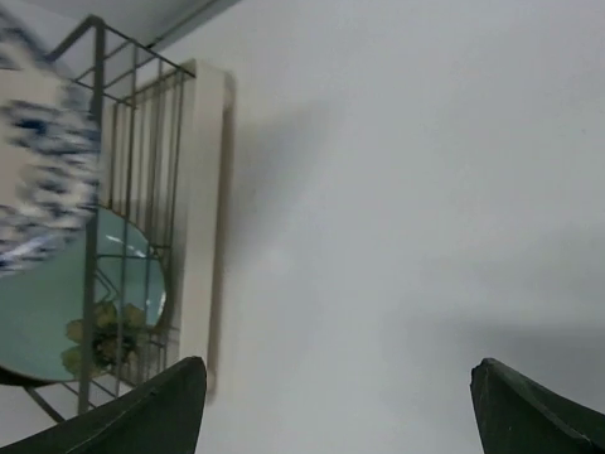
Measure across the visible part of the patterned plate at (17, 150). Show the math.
True span ≈ 14.1 cm
Edges: (17, 23), (17, 270)
Apparent span = 270 − 23 = 247 px
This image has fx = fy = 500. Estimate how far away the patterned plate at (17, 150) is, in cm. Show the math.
Distance = focal length × true span ÷ apparent span = 500 × 14.1 ÷ 247 = 28.5 cm
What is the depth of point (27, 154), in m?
0.285
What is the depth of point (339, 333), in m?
0.409
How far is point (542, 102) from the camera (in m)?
0.289
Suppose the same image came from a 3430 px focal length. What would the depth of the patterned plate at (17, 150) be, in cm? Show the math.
Distance = focal length × true span ÷ apparent span = 3430 × 14.1 ÷ 247 = 195.8 cm
